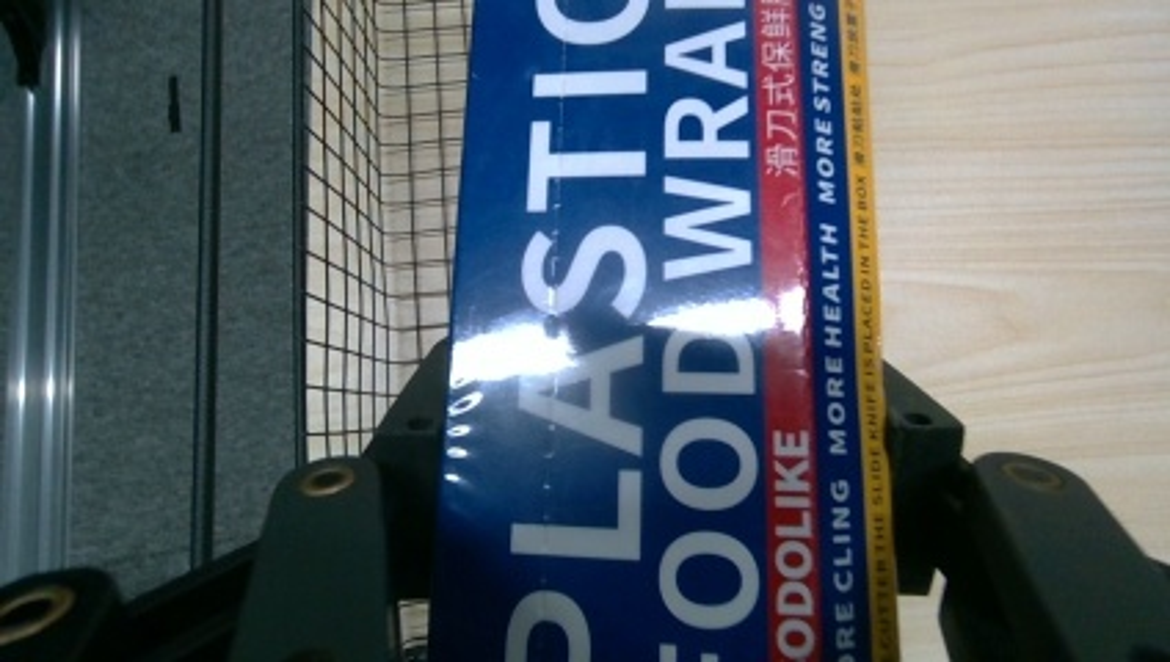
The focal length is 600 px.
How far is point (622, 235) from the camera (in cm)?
7.6
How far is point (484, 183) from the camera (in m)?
0.079
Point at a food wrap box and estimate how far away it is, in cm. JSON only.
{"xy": [663, 503], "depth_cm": 6.9}
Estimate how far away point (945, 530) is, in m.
0.073
